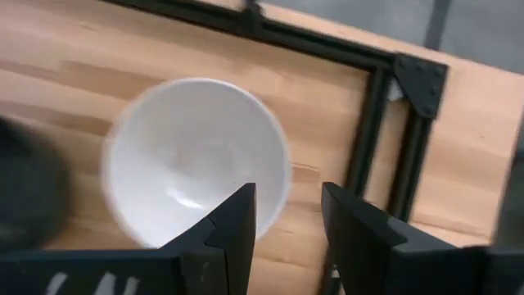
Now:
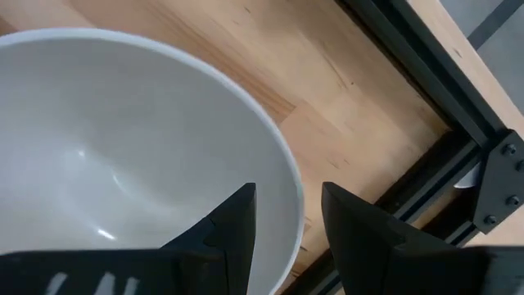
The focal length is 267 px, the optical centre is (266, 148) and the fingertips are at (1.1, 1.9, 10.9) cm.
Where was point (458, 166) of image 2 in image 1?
[383, 87]
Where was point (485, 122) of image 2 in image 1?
[380, 56]
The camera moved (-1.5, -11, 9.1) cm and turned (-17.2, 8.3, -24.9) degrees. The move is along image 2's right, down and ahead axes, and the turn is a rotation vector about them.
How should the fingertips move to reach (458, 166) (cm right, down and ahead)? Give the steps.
Match in image 1: (383, 87)
Lens distortion: small
Corrected for the turn = (383, 87) rotated by (17.2, -8.3, 24.9) degrees = (381, 55)
Disparity in y = 55 - 166 = -111 px
Pixels from centre = 55 - 148 = -93 px
Depth = (focal length · move down - pixels from centre · move ahead) / disparity = (267 · (-11) - (-93) · 9.1) / (-111) = (-2937 - (-846.3)) / (-111) = -2090.7 / (-111) = 18.8 cm
Right of the camera ≈ 13.7 cm
Down from the camera ≈ 1.3 cm
Offset = (right, down, depth) - fingertips = (13.7, 1.3, 18.8) - (1.1, 1.9, 10.9) = (12.6, -0.6, 7.9) cm
Between the fingers? no
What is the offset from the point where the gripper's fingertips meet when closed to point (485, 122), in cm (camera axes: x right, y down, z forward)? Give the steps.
Match in image 1: (380, 56)
Lens distortion: small
Corrected for the turn = (380, 56) rotated by (17.2, -8.3, 24.9) degrees = (396, 22)
Disparity in y = 22 - 122 = -100 px
Pixels from centre = 22 - 148 = -126 px
Depth = (focal length · move down - pixels from centre · move ahead) / disparity = (267 · (-11) - (-126) · 9.1) / (-100) = (-2937 - (-1146.6)) / (-100) = -1790.4 / (-100) = 17.9 cm
Right of the camera ≈ 14.9 cm
Down from the camera ≈ -1.8 cm
Offset = (right, down, depth) - fingertips = (14.9, -1.8, 17.9) - (1.1, 1.9, 10.9) = (13.8, -3.7, 7.0) cm
Between the fingers? no
